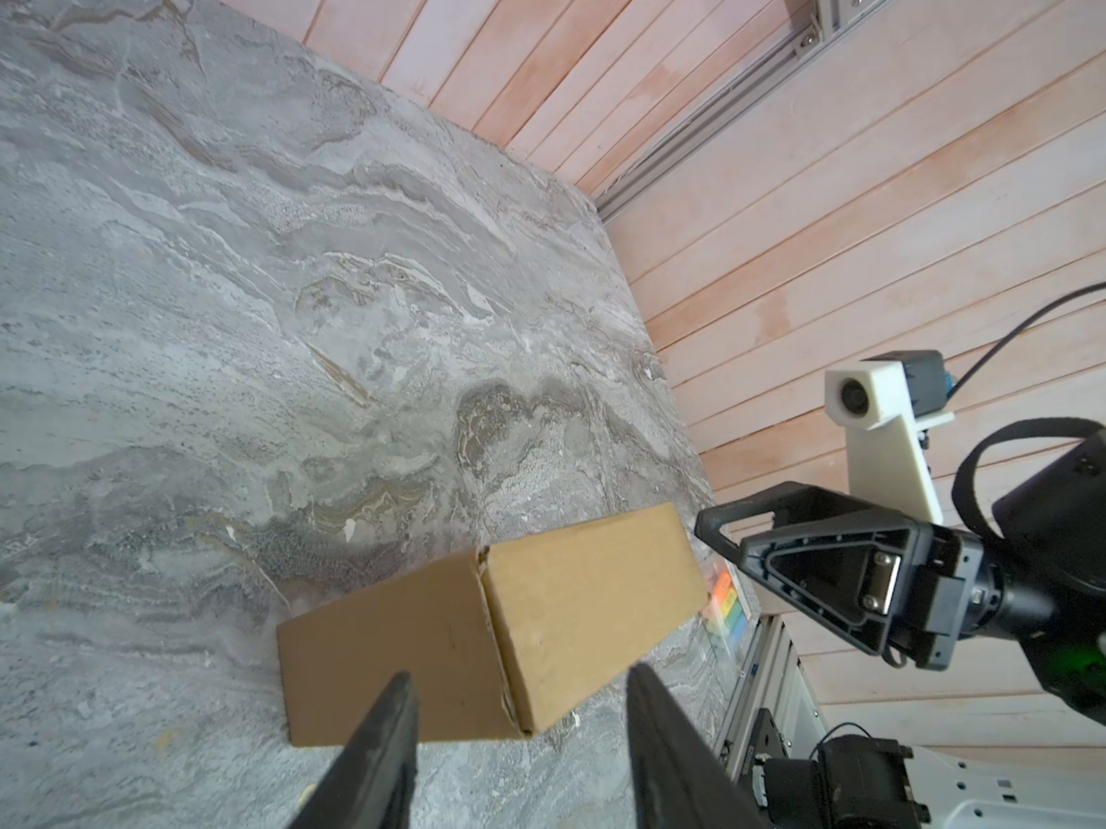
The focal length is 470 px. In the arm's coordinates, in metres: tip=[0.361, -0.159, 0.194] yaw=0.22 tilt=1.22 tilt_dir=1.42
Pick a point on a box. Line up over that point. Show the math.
Box: pixel (482, 631)
Spot straight below the gripper: (231, 728)
Gap right in the image ≈ 0.015 m
Gap up in the image ≈ 0.017 m
Image right, in the arm's axes = (cos(yaw), sin(yaw)) = (cos(0.22), sin(0.22)) = (0.976, 0.218)
Image up, in the arm's axes = (-sin(yaw), cos(yaw)) = (-0.218, 0.976)
Move = gap right × image right + gap up × image up = 0.015 × (0.976, 0.218) + 0.017 × (-0.218, 0.976) = (0.011, 0.020) m
Target = tip + move = (0.361, -0.159) + (0.011, 0.020) = (0.372, -0.139) m
Distance to move = √(0.011² + 0.020²) = 0.023 m
Already lined up (within 0.02 m)? 0.023 ≥ 0.02, so no
